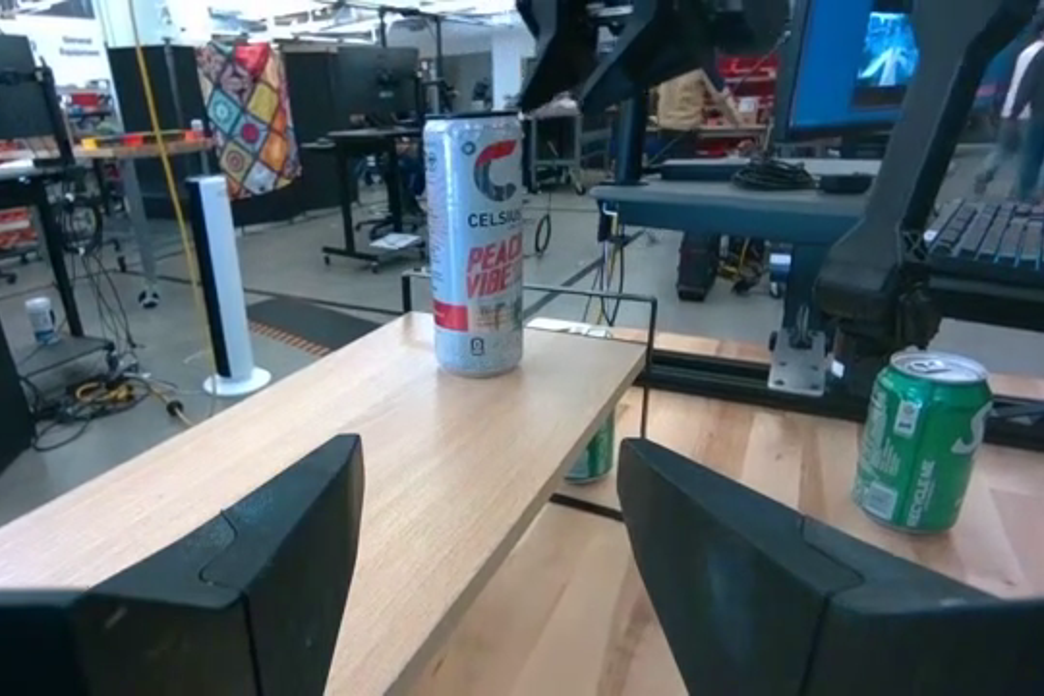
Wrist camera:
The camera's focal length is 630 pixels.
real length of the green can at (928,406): 13cm
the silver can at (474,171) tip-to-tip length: 15cm
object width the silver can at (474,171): 5cm
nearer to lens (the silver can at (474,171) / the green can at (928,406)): the silver can
